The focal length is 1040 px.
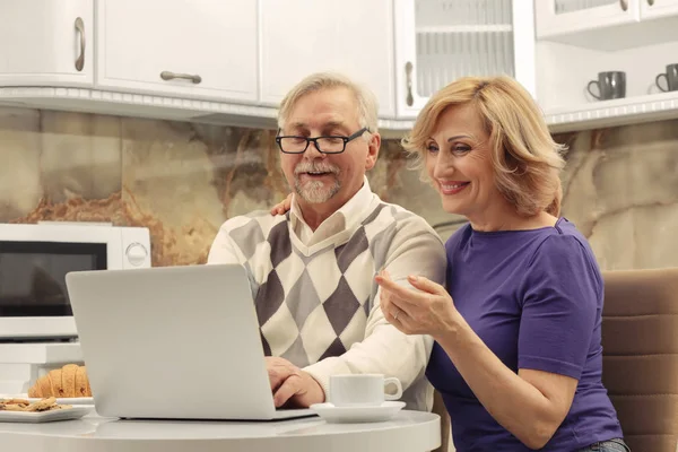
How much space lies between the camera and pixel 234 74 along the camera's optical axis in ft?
9.53

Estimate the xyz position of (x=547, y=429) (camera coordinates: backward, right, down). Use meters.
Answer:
(-1.50, 0.30, 0.29)

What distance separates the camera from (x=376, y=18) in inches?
124

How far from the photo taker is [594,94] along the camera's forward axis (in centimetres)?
315

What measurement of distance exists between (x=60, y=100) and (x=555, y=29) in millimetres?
1423

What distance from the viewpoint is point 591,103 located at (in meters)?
2.98

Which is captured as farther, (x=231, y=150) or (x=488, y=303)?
(x=231, y=150)

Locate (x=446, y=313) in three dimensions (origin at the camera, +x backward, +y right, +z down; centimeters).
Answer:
(-143, 15, 12)

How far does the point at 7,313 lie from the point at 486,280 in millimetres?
1433

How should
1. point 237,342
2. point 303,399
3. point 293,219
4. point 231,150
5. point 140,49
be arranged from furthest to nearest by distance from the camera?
point 231,150, point 140,49, point 293,219, point 303,399, point 237,342

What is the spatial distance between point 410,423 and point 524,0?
2129mm

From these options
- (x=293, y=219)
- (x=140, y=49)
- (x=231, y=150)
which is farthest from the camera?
(x=231, y=150)

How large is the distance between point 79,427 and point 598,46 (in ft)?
7.61

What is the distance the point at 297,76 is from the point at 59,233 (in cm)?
81

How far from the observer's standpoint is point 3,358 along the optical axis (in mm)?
2449

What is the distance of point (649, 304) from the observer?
1.67 m

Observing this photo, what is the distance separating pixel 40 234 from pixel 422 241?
1.28 m

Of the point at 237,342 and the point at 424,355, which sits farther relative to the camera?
the point at 424,355

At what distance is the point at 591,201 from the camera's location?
324 centimetres

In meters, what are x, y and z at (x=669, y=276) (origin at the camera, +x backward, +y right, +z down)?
(-1.67, 0.53, 0.08)

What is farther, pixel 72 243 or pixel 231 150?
pixel 231 150

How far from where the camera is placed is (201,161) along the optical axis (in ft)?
10.7

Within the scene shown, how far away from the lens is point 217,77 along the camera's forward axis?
288cm
